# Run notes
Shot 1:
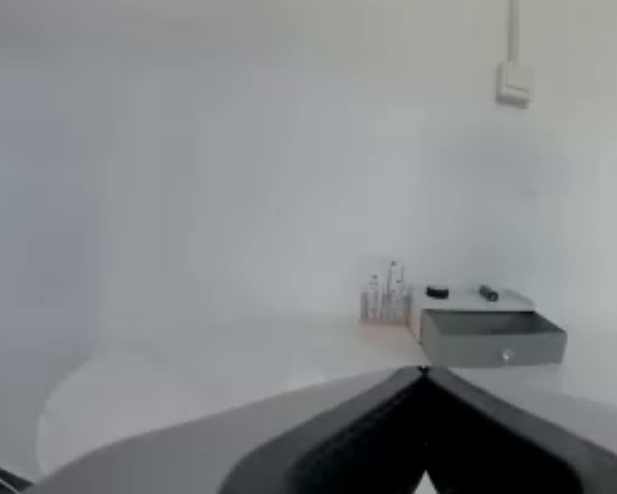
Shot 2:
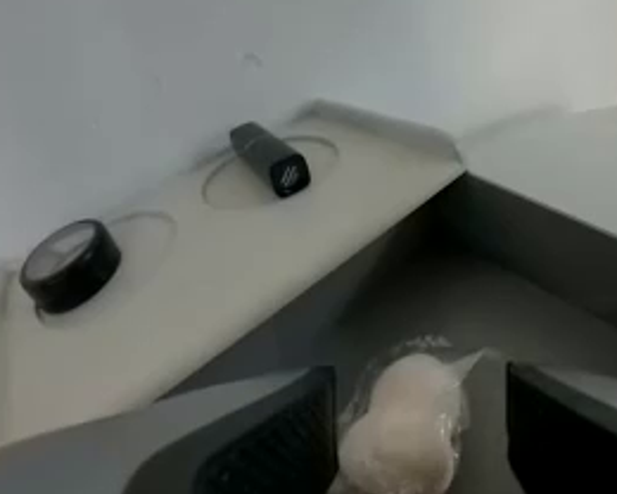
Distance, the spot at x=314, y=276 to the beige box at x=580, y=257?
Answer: 122 mm
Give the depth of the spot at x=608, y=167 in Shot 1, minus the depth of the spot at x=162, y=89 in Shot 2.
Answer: 484 mm
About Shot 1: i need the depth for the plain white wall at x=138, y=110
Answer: 831 mm
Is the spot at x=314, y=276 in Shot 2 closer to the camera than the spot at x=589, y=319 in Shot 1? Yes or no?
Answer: yes
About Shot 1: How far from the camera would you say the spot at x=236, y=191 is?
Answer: 816 mm
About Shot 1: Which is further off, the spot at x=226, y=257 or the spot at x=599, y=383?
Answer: the spot at x=226, y=257
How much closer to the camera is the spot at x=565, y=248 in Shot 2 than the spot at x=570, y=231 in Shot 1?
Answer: 584 mm
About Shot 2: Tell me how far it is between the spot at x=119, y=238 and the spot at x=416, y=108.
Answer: 266 mm
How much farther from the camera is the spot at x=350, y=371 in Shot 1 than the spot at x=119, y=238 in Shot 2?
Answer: 352 mm
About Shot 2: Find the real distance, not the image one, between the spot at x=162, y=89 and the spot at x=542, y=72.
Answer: 498 mm
